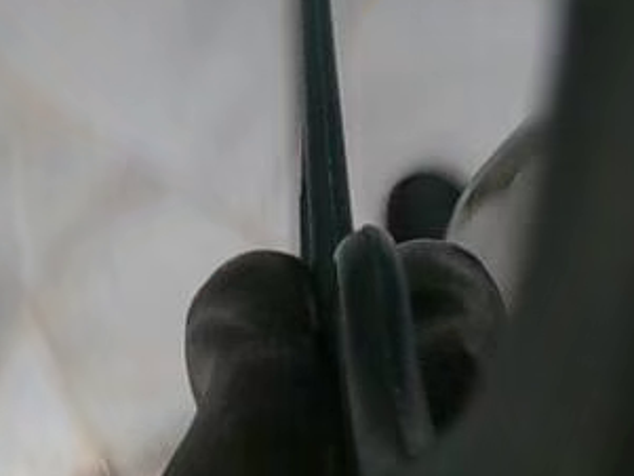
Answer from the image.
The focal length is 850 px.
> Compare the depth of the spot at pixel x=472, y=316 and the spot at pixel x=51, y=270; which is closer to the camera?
the spot at pixel x=472, y=316
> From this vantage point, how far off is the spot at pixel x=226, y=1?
0.559 m
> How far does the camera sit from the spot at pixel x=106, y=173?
0.580 m
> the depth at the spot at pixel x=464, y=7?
0.549 m
